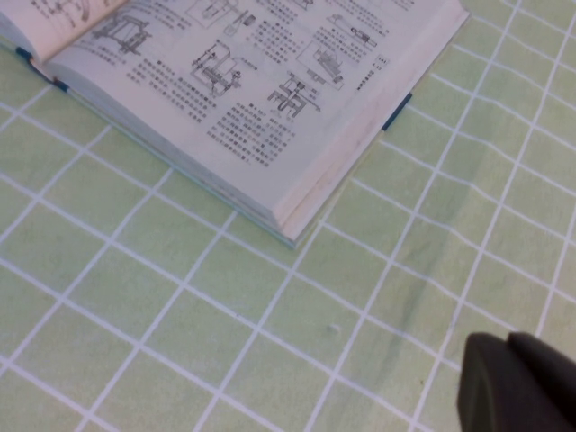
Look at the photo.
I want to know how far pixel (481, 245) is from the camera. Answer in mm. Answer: 350 millimetres
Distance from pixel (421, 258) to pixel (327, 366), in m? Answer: 0.093 metres
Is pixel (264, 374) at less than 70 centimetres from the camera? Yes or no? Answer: yes
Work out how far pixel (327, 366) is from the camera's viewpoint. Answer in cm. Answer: 29.9 centimetres
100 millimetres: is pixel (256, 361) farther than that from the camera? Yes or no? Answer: yes
